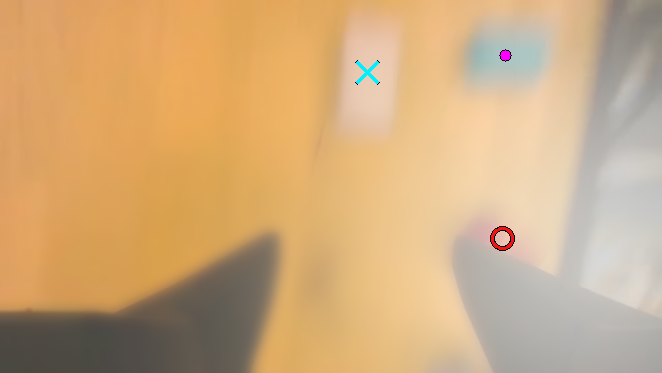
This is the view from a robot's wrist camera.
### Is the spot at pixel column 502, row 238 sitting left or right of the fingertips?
Right.

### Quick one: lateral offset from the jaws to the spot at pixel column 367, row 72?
1 centimeter to the right.

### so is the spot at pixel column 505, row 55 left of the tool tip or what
Nope.

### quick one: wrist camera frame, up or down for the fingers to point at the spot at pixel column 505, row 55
Up.

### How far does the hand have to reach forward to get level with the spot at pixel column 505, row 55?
17 centimeters.

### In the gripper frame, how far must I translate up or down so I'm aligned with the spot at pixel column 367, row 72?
5 centimeters up.

